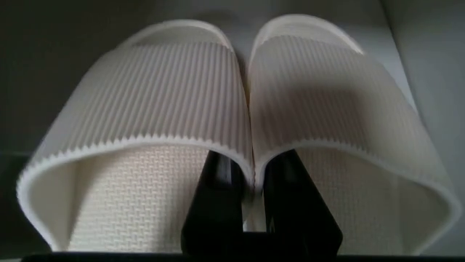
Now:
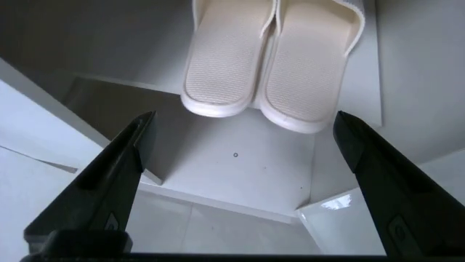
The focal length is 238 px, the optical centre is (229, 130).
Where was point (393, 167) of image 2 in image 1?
on the gripper
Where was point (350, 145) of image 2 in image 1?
on the gripper
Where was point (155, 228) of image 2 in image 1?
out of view
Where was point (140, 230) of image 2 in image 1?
out of view
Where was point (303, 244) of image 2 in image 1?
out of view
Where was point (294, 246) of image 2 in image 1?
out of view
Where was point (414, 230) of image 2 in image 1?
on the gripper
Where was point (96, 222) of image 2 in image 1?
on the gripper
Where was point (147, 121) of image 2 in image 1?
on the gripper
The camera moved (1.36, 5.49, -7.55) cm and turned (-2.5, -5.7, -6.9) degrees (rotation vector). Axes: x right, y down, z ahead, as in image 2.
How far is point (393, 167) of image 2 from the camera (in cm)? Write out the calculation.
Same point in image 1: it moves with the camera, so can't triangulate
Depth: about 8.6 cm
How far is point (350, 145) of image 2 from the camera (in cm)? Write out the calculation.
Same point in image 1: it moves with the camera, so can't triangulate
Depth: about 11.1 cm
